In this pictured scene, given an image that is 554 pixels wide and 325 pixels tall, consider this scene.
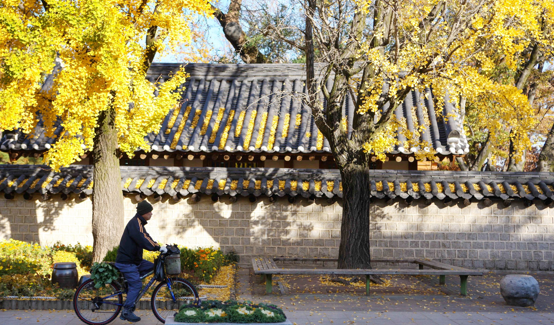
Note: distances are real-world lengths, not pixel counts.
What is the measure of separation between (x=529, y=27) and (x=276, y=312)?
7.42 m

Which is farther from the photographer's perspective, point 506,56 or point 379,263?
point 379,263

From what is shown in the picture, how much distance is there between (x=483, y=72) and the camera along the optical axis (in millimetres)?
16811

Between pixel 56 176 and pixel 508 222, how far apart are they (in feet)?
39.7

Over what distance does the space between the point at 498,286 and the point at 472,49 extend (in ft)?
17.4

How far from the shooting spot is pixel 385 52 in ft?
34.8

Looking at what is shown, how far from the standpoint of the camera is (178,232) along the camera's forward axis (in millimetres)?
12623

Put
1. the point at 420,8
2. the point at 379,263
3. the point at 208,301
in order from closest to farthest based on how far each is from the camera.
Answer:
the point at 208,301, the point at 420,8, the point at 379,263

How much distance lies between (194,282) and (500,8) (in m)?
7.84

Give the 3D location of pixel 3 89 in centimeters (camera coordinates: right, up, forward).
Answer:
(-531, 142, 915)

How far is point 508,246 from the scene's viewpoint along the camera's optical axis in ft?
40.2

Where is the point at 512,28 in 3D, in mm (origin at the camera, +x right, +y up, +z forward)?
(4467, 2542, 8872)

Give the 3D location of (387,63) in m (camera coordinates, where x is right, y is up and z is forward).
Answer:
(2.01, 1.80, 8.55)

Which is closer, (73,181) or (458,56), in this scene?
(458,56)

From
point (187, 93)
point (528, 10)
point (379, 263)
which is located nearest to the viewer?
point (528, 10)

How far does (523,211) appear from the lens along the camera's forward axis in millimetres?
12338

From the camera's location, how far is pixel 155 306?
700cm

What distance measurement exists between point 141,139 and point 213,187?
106 inches

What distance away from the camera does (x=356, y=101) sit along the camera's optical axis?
10992 millimetres

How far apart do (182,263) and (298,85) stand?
293 inches

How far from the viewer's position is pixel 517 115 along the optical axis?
537 inches

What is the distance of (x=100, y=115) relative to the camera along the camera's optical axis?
33.2 feet

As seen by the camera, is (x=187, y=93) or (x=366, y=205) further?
(x=187, y=93)
